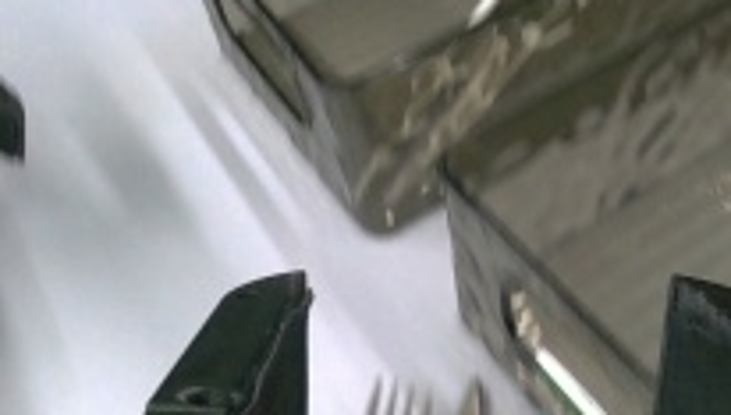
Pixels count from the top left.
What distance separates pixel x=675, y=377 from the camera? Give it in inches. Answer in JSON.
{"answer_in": 3.8}
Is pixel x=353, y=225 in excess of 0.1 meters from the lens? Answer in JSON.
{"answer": true}
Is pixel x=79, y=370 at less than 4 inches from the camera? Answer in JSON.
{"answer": false}
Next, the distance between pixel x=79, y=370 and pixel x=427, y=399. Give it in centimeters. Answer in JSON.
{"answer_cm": 12.7}
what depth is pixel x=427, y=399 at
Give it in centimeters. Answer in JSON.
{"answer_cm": 24.8}
